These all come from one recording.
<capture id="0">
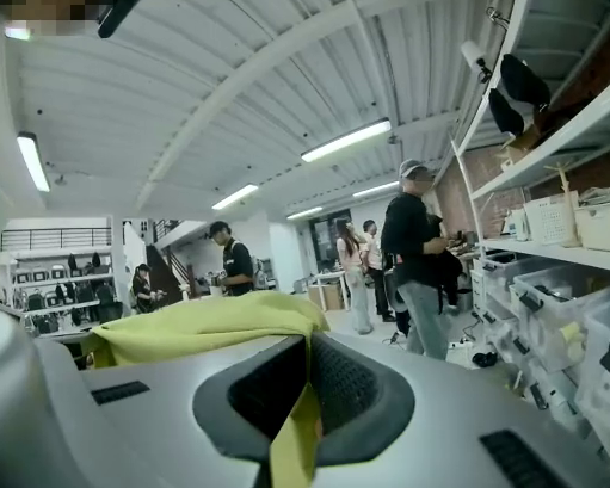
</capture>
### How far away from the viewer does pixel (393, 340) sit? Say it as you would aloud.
One hundred eighty-five centimetres.

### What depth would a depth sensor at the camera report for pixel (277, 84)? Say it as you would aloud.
One hundred forty-seven centimetres.

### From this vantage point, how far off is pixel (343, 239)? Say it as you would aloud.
Two hundred thirty-three centimetres.

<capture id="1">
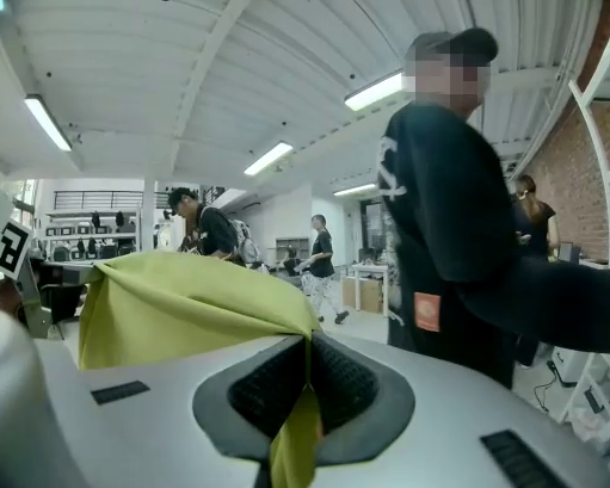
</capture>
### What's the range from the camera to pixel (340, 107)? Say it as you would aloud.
Two hundred centimetres.

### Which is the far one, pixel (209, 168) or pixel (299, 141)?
Pixel (209, 168).

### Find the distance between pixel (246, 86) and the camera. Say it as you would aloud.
One hundred fifty-seven centimetres.

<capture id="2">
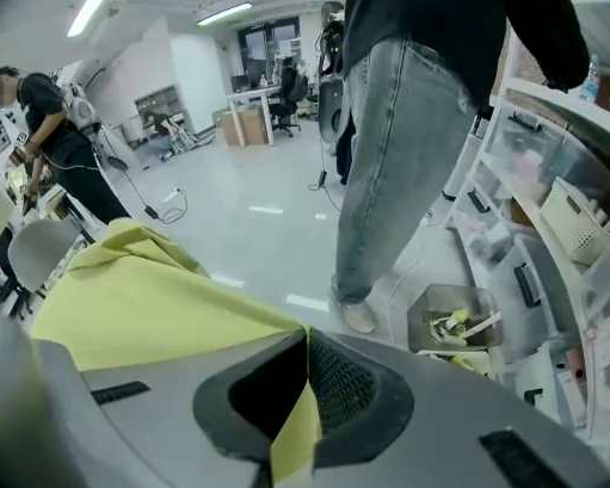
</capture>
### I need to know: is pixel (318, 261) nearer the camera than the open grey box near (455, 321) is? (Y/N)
N.

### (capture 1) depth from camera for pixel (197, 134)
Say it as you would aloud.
Two hundred thirty-one centimetres.

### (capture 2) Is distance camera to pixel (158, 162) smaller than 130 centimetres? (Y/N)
N.

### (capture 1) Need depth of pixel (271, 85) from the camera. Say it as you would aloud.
One hundred sixty centimetres.

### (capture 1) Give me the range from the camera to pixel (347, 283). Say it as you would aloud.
Two hundred ninety-nine centimetres.

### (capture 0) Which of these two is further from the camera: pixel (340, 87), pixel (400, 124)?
Pixel (400, 124).

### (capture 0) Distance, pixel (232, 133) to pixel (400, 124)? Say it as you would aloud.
Two hundred fifty centimetres.

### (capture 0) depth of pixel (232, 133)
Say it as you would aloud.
Two hundred five centimetres.

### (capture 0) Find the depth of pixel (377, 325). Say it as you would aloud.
Two hundred thirty-nine centimetres.

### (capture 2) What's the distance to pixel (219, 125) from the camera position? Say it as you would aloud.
Three hundred eighty-two centimetres.

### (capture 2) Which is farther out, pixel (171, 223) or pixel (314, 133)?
Pixel (314, 133).

